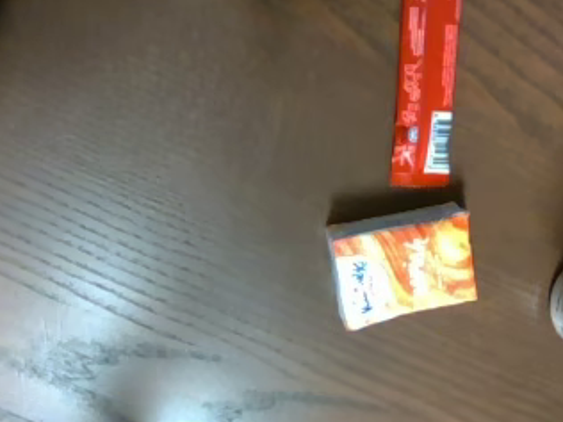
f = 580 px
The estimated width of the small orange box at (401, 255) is 72 millimetres.
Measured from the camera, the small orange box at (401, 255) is 295 millimetres away.
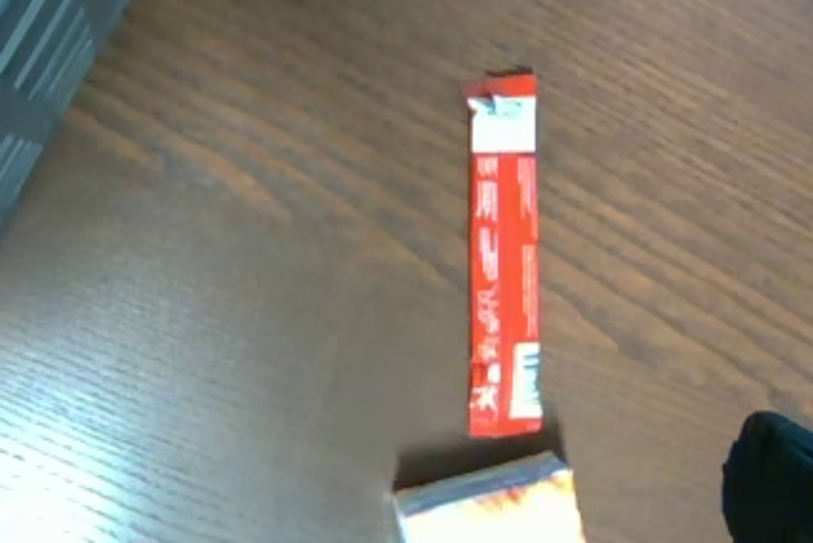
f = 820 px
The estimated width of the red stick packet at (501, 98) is 28 millimetres.
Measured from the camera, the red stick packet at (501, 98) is 359 millimetres away.
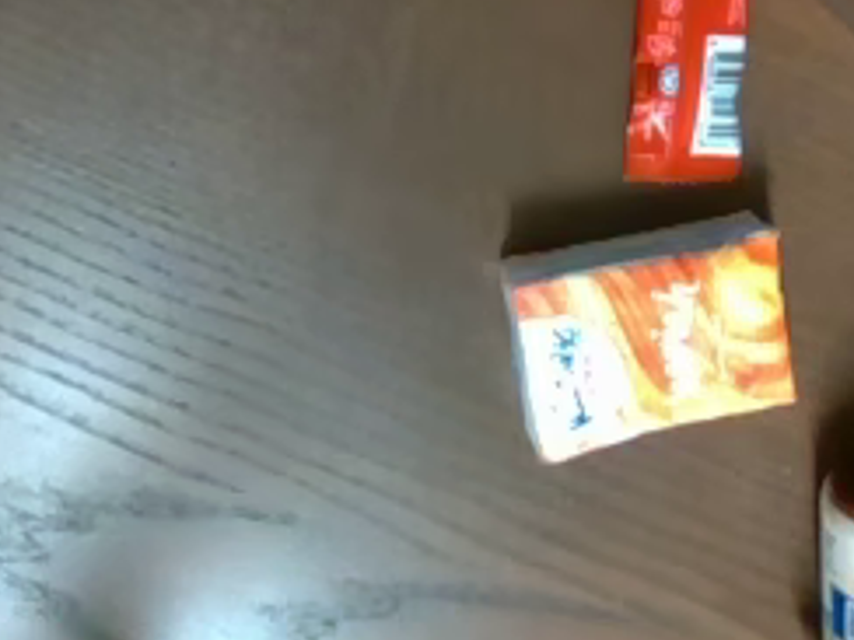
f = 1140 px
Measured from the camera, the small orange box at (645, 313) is 296 millimetres away.
